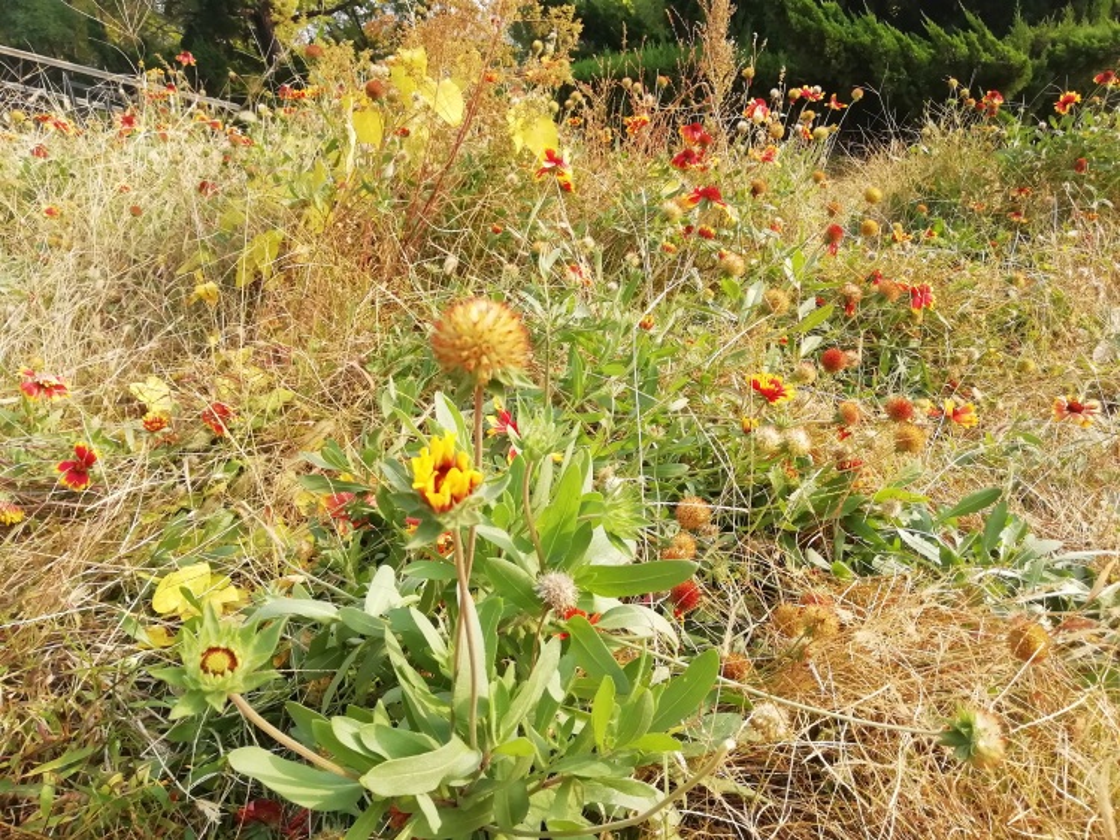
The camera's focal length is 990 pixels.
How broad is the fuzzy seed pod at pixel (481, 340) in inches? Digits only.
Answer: 1.1
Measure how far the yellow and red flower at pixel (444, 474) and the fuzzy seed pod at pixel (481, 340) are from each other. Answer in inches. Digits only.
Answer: 1.5
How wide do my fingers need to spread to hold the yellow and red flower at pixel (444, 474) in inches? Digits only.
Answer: 0.8
